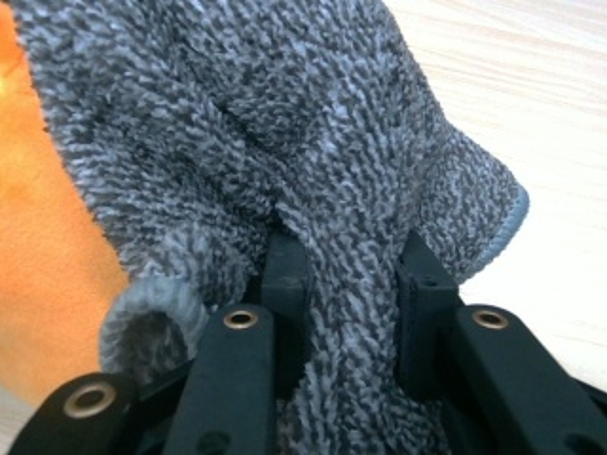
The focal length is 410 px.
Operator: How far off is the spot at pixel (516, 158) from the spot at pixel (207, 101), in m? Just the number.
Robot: 0.20
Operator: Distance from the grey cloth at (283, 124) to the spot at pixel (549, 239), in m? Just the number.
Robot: 0.17
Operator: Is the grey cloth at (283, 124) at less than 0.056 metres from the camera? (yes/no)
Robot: no
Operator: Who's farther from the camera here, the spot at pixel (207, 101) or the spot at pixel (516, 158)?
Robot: spot at pixel (516, 158)
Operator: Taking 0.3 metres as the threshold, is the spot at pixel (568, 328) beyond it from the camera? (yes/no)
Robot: no
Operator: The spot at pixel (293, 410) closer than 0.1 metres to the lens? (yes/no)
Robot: yes
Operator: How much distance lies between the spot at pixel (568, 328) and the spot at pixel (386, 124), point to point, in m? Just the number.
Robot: 0.15
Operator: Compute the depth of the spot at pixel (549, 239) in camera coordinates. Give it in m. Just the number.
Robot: 0.20
